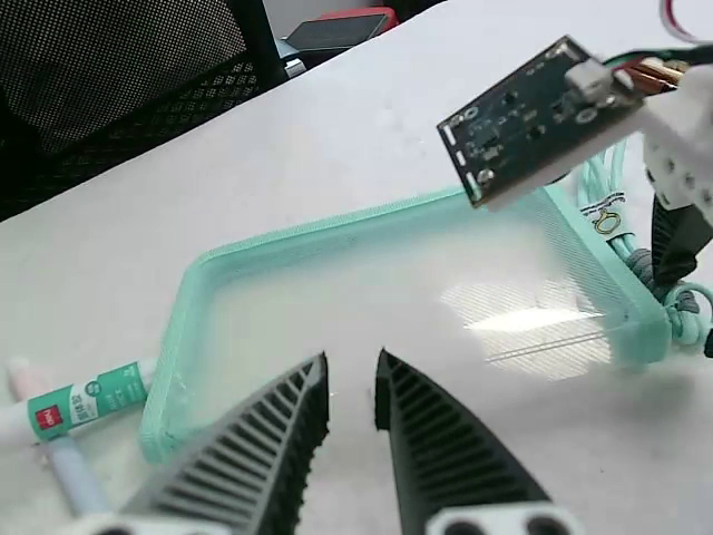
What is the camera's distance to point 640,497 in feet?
0.64

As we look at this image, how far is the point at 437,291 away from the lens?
0.29 metres

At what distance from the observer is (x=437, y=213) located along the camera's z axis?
12.70 inches

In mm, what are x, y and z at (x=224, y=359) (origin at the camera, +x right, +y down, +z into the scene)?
(-72, 58, 299)

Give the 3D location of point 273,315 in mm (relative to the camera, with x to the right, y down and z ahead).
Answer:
(-45, 33, 311)

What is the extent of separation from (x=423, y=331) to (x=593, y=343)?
0.08 metres

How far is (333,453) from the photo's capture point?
24.0 cm

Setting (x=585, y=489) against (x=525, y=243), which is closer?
(x=585, y=489)

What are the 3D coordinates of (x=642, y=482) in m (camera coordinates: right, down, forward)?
(0.116, 0.086, 0.199)

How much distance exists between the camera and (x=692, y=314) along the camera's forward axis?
22.4 centimetres

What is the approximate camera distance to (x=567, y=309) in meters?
0.26

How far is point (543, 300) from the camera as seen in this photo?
0.27 metres

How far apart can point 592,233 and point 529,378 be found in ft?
0.30

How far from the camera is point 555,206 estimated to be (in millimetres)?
295

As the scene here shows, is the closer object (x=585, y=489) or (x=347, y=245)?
(x=585, y=489)

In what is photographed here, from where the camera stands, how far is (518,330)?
258mm

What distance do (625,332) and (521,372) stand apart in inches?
1.93

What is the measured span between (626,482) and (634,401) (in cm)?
3.5

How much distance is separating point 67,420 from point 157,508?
0.24 meters

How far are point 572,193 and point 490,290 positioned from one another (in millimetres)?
91
